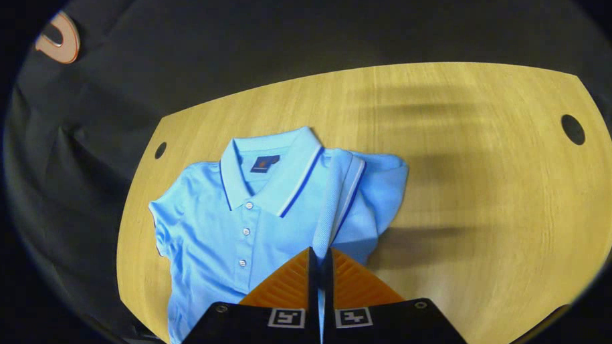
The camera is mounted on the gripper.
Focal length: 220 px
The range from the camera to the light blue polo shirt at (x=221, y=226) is 273 mm.
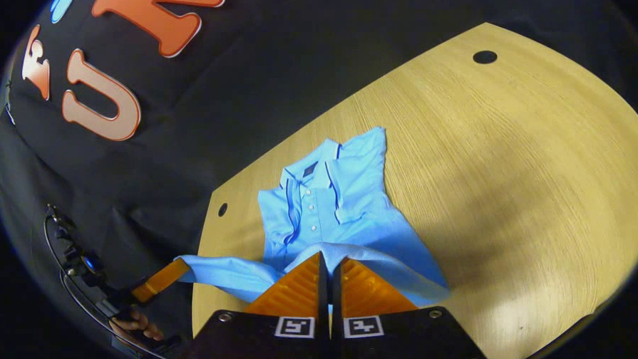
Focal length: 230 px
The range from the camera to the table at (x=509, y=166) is 208 mm.
